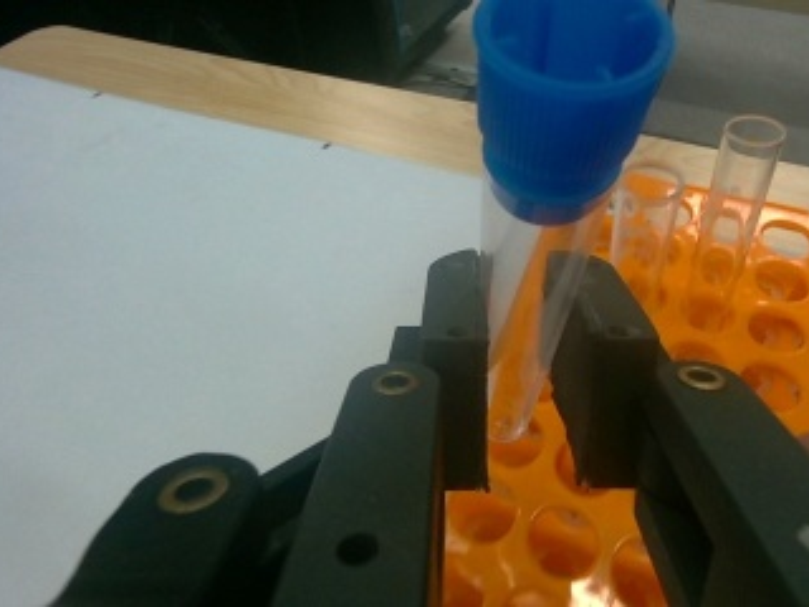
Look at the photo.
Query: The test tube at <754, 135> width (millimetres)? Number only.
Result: 16
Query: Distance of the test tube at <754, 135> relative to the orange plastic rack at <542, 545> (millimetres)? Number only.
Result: 122
